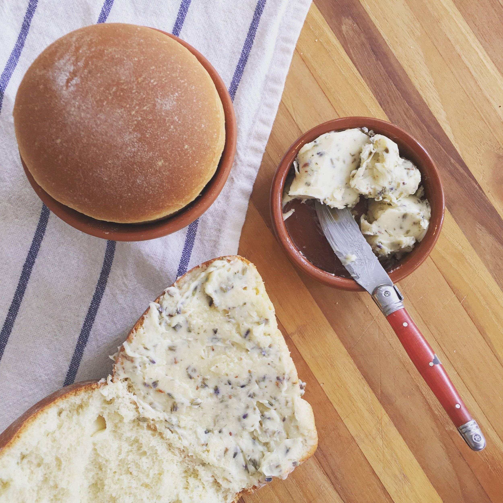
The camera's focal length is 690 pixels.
Along the viewing direction, how far away is the round bread bun in millimeters? Number only.
320

Kindly provide the distance between the round bread bun at 120,123 and the butter knife at 396,315. [millimeters] Number only.
192

The terracotta dish at 160,199: more than 800 mm from the lens or not? Answer yes or no.
no

distance from camera to the butter knife in millimeters? Number only.
402

What is the depth value of the terracotta bowl at 182,213 in millimeters? Number only.
366

Checking: how far is the surface at 27,294 from my camera right now in millimeters? Number only.
424

How much distance separates the camera from the surface at 109,213 in millimeters? Number only.
334

What's the depth to the surface at 219,363 in millimeters? Number only.
394

